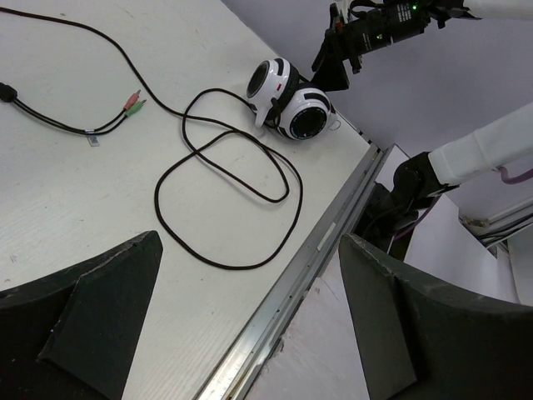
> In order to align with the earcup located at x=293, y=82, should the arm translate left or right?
Right
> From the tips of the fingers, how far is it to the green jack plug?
Approx. 369 mm
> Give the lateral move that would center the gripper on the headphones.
Right by 56 mm
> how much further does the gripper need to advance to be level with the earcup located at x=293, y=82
Approx. 389 mm
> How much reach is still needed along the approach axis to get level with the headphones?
Approx. 364 mm
